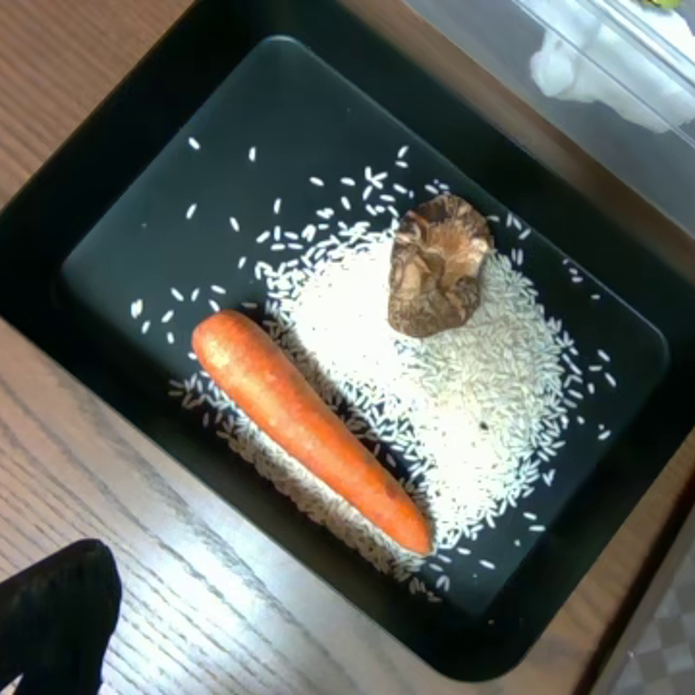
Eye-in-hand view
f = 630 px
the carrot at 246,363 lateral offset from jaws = 6.8 centimetres left
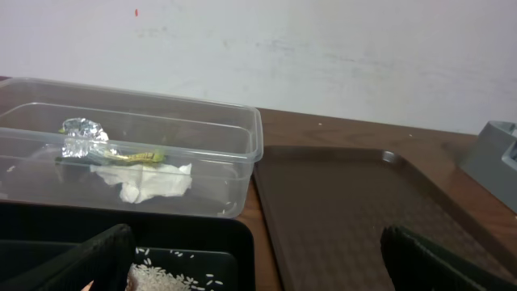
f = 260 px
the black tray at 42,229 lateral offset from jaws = 20.8 centimetres left
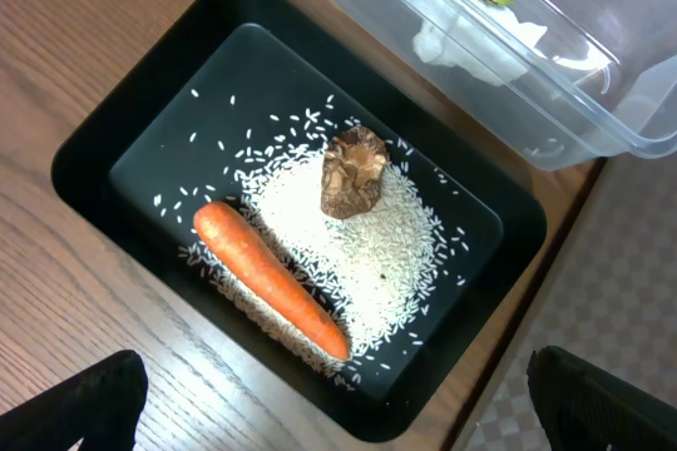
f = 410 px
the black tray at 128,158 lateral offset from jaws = 14.7 centimetres left
